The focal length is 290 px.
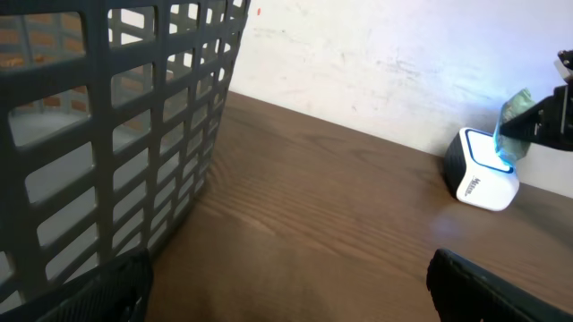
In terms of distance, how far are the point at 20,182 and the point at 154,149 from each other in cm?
7.6

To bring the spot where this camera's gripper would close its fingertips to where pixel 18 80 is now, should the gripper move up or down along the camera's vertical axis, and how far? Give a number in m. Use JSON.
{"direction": "up", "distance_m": 0.055}

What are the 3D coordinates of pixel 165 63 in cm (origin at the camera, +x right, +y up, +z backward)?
(-5.9, 4.7, -13.9)

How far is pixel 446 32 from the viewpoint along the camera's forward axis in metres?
0.49

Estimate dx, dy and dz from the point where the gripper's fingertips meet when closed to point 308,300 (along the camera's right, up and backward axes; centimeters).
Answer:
(1.9, -9.5, -17.3)

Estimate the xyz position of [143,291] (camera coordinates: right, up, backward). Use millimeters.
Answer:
(-49, -43, -96)

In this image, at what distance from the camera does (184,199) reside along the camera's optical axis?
275 millimetres

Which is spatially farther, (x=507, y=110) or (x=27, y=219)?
(x=507, y=110)

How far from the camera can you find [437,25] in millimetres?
493

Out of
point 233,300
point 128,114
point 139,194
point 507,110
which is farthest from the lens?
point 507,110

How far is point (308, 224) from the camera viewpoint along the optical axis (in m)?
0.35

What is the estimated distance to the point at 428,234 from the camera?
0.39 meters

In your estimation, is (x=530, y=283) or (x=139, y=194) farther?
(x=530, y=283)

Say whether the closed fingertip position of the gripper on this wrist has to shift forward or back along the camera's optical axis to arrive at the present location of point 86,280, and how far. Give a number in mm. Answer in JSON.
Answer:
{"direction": "back", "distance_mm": 23}

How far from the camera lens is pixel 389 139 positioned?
609 mm

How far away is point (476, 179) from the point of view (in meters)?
0.45

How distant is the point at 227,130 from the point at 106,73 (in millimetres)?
387

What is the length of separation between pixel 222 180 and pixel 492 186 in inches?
16.05

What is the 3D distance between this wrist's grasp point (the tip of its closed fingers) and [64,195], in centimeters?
8.6

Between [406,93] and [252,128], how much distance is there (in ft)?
0.99

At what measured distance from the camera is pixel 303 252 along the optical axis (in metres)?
0.31

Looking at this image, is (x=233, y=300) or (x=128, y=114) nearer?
(x=128, y=114)

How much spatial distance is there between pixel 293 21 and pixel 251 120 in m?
0.20

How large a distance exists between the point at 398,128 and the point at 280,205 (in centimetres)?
34.8

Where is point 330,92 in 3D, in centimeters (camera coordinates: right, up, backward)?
(8.5, 13.9, -58.6)

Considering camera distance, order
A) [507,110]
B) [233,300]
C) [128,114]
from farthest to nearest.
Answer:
[507,110], [233,300], [128,114]

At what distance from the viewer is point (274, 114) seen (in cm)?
58.2
